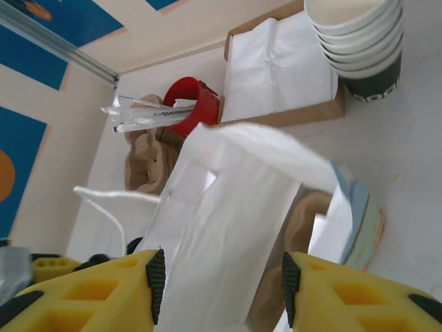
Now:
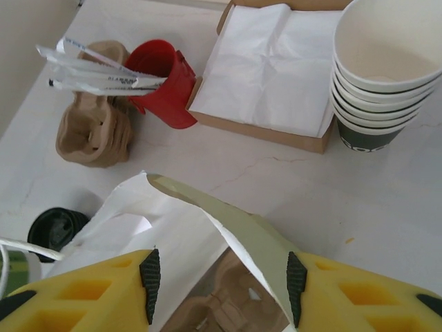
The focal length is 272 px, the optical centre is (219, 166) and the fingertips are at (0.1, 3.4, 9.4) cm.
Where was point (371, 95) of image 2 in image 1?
[352, 35]
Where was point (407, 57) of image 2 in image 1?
out of view
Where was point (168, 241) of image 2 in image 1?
[233, 204]
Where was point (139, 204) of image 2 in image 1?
[201, 159]
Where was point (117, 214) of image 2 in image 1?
[189, 165]
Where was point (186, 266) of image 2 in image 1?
[255, 235]
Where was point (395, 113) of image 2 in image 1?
[383, 41]
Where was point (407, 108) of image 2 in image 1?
[391, 31]
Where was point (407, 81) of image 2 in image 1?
[377, 6]
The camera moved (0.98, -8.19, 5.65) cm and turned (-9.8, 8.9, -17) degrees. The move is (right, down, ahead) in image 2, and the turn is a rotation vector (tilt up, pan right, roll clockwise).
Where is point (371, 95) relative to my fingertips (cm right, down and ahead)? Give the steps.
In image 1: (352, 35)
Lens distortion: small
With the camera's turn undone = (352, 35) rotated by (9.8, -8.9, 17) degrees = (351, 26)
Shift in y = 26 - 95 = -69 px
Pixels from centre = 26 - 166 = -140 px
Depth = (focal length · move down - pixels from centre · move ahead) / shift = (272 · (-8.19) - (-140) · 5.65) / (-69) = (-2227.68 - (-791)) / (-69) = -1436.68 / (-69) = 20.8 cm
Right of the camera = (x - centre x) · depth / focal length = (371 - 219) · 20.8 / 272 = 11.6 cm
Down from the camera = (y - centre y) · depth / focal length = (95 - 166) · 20.8 / 272 = -5.4 cm
Offset = (right, down, depth) - fingertips = (11.6, -5.4, 20.8) - (0.1, 3.4, 9.4) = (11.5, -8.8, 11.4) cm
Between the fingers? no
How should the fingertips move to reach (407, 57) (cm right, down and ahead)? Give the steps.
In image 1: out of view, so can't triangulate
Depth by eye ≈ 19.1 cm
Right of the camera = (x - centre x) · depth / focal length = (407 - 219) · 19.1 / 272 = 13.2 cm
Down from the camera = (y - centre y) · depth / focal length = (57 - 166) · 19.1 / 272 = -7.7 cm
Offset = (right, down, depth) - fingertips = (13.2, -7.7, 19.1) - (0.1, 3.4, 9.4) = (13.1, -11.1, 9.7) cm
Between the fingers? no
